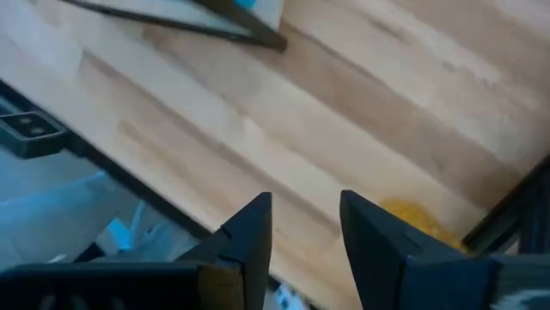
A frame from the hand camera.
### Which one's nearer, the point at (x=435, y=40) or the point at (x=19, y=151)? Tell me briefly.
Going with the point at (x=435, y=40).

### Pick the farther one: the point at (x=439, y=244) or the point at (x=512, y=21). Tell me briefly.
That's the point at (x=512, y=21).

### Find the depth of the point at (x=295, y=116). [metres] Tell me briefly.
Roughly 0.265 meters from the viewpoint.

